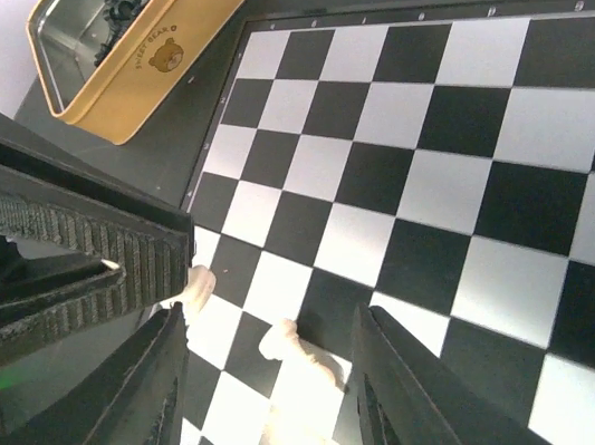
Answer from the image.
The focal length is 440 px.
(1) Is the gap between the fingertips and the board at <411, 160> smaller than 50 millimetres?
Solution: no
